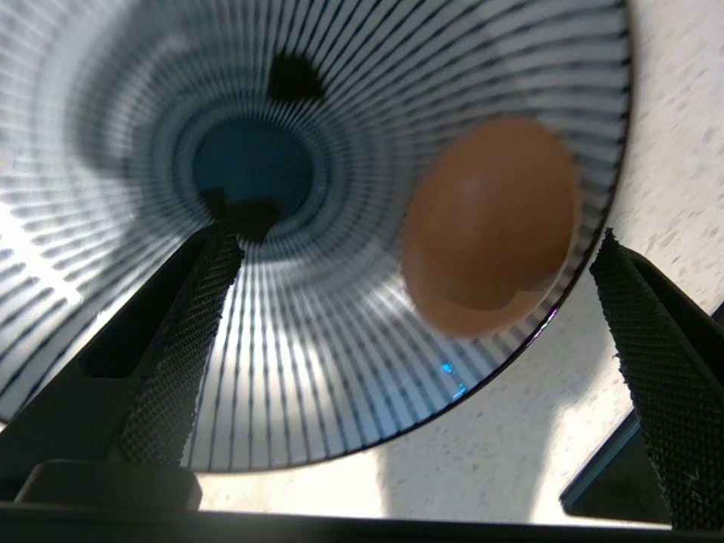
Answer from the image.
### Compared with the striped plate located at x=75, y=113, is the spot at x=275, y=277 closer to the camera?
Nope

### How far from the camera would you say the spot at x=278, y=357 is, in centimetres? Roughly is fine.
16 centimetres

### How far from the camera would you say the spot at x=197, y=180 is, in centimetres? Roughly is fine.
13 centimetres

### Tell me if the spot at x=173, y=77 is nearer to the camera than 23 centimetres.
Yep

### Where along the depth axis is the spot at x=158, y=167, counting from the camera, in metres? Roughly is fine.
0.13 metres

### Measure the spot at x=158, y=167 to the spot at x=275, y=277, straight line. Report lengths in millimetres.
44 millimetres

